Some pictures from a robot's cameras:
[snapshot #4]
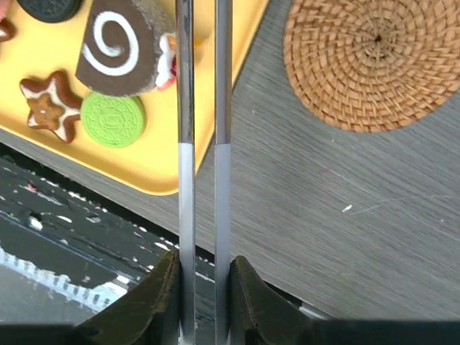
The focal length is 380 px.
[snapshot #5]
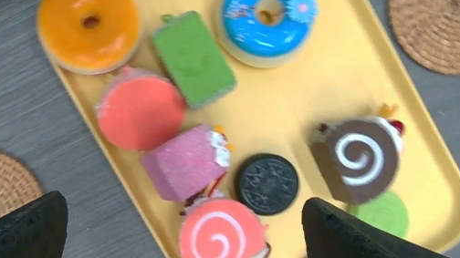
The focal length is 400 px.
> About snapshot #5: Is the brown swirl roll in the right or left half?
right
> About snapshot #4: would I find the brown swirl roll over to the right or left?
left
